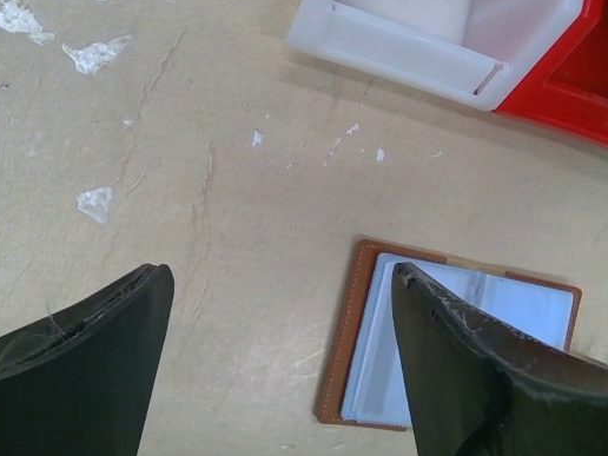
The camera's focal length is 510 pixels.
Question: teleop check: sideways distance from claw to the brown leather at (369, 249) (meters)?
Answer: right by 0.043 meters

